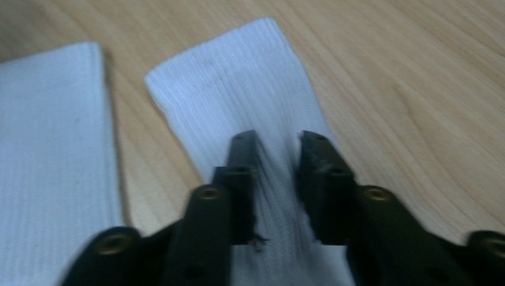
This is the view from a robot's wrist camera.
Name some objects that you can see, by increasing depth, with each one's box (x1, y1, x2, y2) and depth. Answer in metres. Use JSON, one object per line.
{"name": "white ribbed sock", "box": [0, 43, 123, 286], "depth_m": 0.107}
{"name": "white ribbed sock", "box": [145, 18, 353, 286], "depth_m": 0.121}

